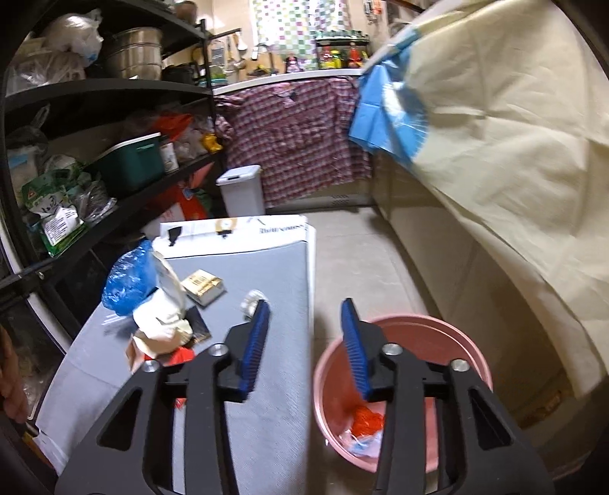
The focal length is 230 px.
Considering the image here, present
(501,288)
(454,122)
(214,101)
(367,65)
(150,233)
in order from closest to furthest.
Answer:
(501,288), (454,122), (150,233), (367,65), (214,101)

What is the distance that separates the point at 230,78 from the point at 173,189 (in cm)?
118.4

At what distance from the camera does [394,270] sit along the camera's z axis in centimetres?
86.1

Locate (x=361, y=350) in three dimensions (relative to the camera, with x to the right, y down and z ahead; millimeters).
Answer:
(21, 38, 80)

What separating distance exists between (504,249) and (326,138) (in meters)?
1.101

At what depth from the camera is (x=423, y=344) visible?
33.3 cm

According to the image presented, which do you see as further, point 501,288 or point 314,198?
point 314,198

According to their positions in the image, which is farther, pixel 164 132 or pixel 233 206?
pixel 233 206

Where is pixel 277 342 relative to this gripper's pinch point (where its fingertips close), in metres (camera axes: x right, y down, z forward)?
(-0.035, 0.081, 0.148)

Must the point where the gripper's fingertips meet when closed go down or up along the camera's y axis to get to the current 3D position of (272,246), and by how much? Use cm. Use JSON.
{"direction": "up", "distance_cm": 4.4}

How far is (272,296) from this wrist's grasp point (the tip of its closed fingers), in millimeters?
235

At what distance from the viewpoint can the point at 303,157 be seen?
47.17 inches

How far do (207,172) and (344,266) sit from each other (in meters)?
0.881

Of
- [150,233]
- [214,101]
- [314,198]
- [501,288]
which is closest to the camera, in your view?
[501,288]

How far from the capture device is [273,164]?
121.7cm

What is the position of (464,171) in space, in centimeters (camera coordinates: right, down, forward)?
(25.9, -12.7, 29.8)

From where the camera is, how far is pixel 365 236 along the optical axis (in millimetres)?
1096

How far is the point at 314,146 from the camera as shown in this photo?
1165 millimetres

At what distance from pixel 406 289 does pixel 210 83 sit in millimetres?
1359

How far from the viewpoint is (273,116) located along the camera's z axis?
107.7 centimetres

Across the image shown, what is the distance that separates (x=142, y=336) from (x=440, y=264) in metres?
0.643

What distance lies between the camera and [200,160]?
3.024ft

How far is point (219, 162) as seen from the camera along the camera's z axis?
3.954 feet

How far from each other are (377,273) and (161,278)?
736mm

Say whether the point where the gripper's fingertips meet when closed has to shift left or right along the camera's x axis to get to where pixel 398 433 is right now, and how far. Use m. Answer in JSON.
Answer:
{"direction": "right", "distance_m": 0.023}

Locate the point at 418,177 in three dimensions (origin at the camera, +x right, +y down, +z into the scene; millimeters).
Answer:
(271, -173, 491)

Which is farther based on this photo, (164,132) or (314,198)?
(314,198)
